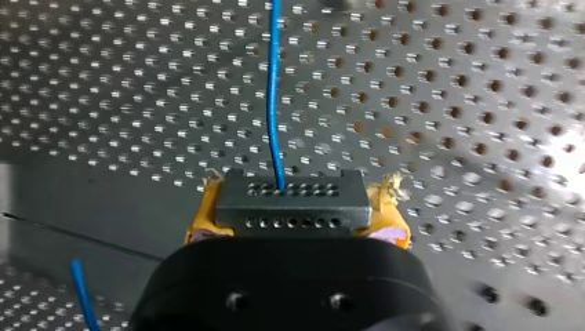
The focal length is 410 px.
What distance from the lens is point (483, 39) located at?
0.842ft

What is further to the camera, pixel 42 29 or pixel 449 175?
pixel 42 29

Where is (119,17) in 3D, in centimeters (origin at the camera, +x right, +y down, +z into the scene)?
(-13.2, -11.8, 31.8)

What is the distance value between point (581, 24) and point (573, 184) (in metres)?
0.10

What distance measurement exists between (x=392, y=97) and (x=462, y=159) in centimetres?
6.1

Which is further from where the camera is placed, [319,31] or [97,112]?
[97,112]

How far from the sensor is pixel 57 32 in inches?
13.17

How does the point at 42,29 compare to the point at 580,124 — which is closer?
the point at 580,124

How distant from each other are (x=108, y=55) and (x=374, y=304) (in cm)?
32.4

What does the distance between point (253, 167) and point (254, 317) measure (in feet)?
0.80

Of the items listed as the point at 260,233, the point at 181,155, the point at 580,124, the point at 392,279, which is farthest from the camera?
the point at 181,155

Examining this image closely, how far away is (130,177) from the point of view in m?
0.34

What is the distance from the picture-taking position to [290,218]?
0.11 metres

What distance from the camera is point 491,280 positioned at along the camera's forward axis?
0.28 meters

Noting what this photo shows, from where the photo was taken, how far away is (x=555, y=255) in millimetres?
268

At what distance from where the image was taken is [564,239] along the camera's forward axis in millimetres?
264

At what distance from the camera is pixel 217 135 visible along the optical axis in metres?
0.32

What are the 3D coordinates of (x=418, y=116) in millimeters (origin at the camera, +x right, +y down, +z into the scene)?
(85, -36, 274)

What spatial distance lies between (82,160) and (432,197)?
0.28m

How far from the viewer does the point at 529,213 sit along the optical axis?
0.27m

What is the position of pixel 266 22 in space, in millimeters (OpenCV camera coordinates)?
(-17, -103, 289)

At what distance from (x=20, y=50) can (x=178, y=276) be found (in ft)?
1.18

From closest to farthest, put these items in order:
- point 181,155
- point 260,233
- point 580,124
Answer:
point 260,233, point 580,124, point 181,155
